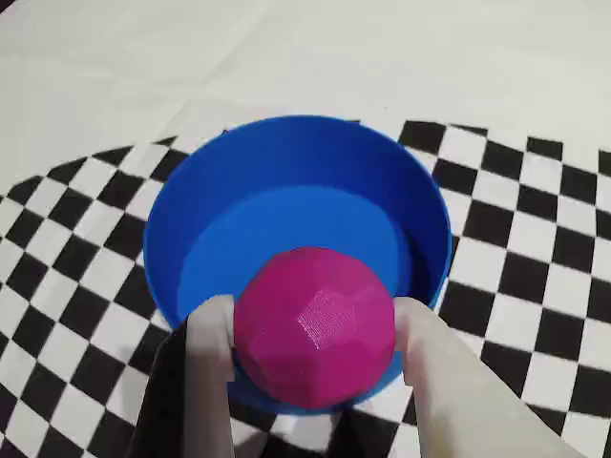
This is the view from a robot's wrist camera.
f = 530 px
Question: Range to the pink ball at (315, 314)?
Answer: Seen from the camera, the pink ball at (315, 314) lies at a depth of 0.11 meters.

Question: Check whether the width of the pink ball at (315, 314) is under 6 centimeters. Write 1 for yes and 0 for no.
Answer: 1

